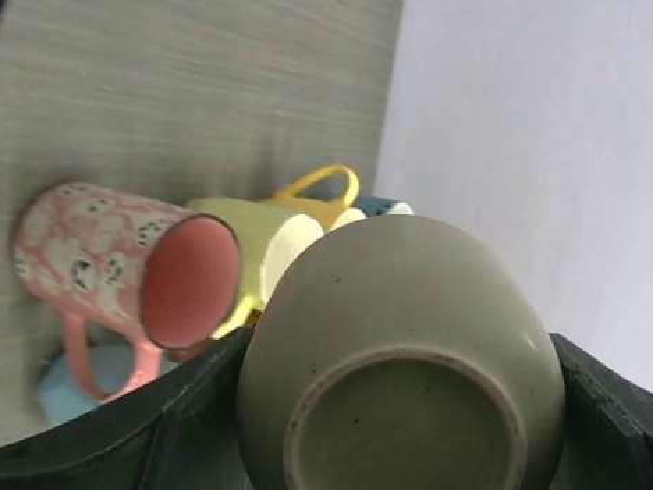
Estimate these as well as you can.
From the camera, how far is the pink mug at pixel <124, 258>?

33.8 centimeters, roughly.

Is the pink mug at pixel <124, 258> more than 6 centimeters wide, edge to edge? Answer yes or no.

yes

